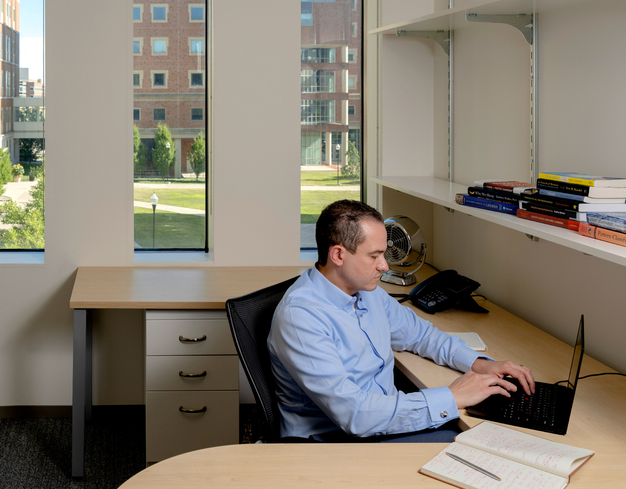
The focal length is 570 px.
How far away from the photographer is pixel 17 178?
318cm

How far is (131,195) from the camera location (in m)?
3.01

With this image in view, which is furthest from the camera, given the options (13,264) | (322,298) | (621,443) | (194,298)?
(13,264)

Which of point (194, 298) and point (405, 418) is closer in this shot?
point (405, 418)

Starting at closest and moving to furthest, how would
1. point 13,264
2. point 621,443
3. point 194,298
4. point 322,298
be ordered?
point 621,443
point 322,298
point 194,298
point 13,264

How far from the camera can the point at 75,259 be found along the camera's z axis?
9.87ft

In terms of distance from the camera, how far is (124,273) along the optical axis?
2896 millimetres

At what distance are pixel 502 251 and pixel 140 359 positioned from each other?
78.8 inches

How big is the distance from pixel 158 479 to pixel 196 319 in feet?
4.30

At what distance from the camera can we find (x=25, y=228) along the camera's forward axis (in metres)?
3.21

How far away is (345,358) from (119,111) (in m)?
2.00

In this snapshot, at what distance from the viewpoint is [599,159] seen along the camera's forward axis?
1.78 meters

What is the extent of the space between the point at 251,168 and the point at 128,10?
1.01 metres

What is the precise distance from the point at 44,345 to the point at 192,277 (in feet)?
3.14

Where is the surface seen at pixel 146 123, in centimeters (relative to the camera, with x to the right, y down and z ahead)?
(-94, -68, 322)

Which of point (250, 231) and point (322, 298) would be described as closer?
point (322, 298)

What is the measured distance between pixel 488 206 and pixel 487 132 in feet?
2.43

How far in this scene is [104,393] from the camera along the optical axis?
3.16 m

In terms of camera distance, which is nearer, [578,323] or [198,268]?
[578,323]

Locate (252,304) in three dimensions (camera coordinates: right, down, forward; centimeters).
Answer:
(-19, 18, 175)

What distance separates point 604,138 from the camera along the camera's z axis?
5.76 ft

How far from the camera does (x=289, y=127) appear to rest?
307 cm

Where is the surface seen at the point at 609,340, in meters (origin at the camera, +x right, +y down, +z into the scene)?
(0.93, 0.30, 1.80)
